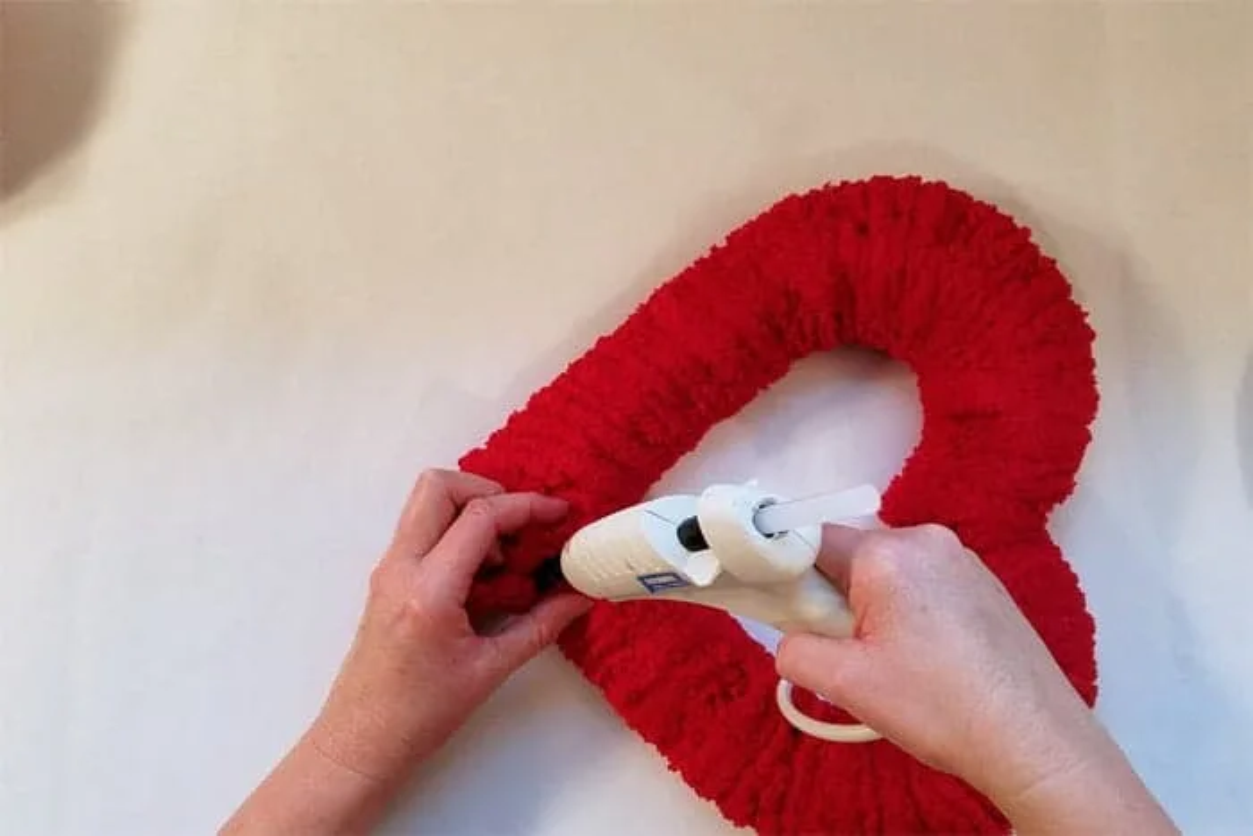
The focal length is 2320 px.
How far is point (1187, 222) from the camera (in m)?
1.283
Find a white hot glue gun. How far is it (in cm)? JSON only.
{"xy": [729, 566], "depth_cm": 103.5}
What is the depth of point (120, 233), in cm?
132.1
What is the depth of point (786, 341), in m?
1.241
